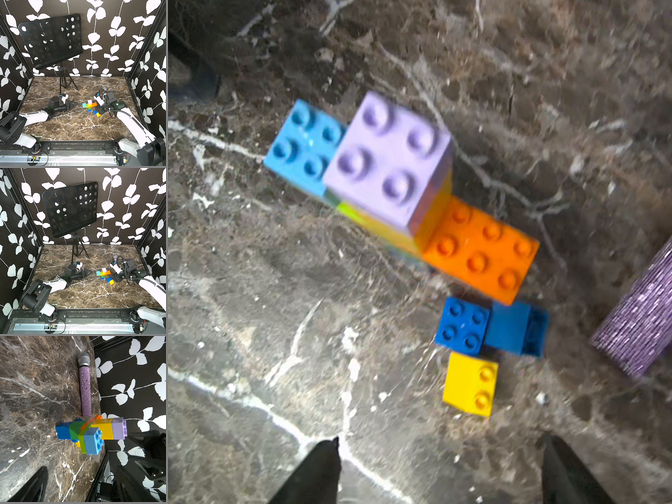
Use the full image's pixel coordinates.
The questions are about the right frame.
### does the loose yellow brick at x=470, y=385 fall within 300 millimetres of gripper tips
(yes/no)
yes

